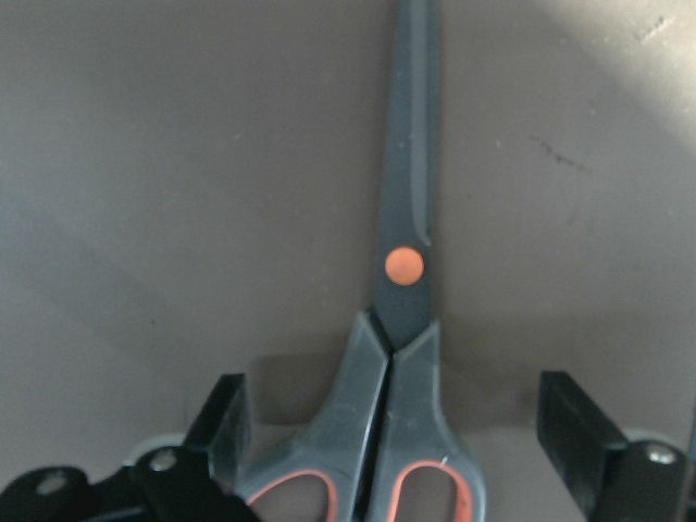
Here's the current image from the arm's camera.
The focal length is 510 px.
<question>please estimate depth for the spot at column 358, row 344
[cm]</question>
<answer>13.6 centimetres.</answer>
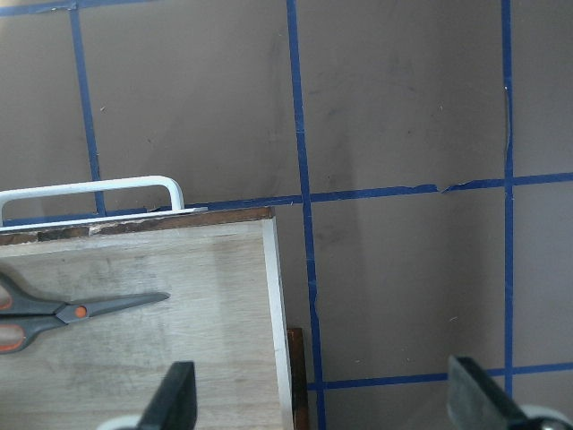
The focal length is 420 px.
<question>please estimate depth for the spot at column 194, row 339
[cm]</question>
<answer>38.6 centimetres.</answer>
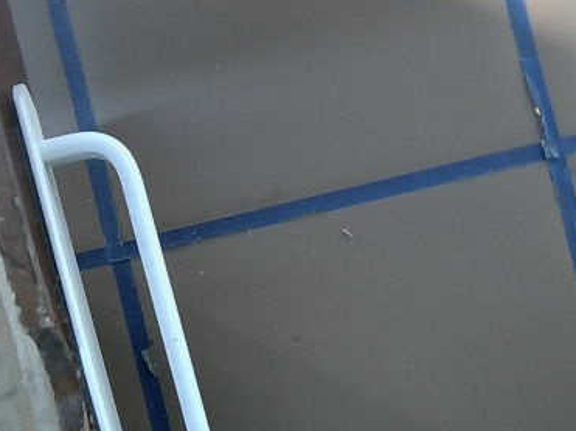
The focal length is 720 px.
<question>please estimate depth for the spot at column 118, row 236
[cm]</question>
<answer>38.2 centimetres.</answer>
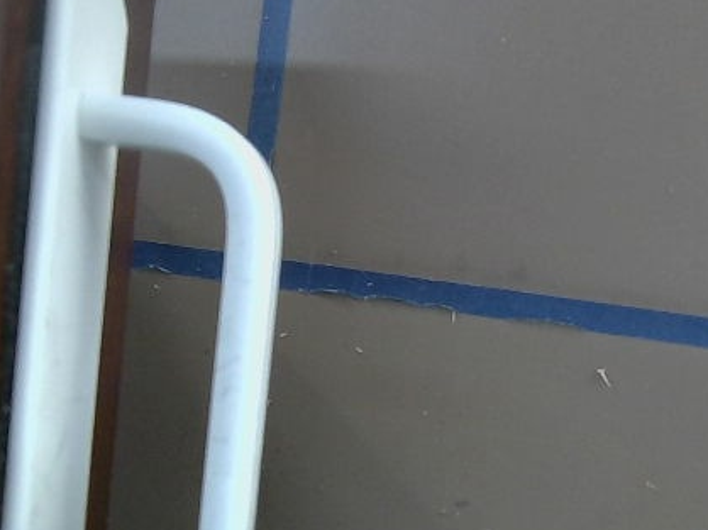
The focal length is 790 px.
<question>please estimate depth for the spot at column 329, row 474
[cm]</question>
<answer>26.3 centimetres.</answer>
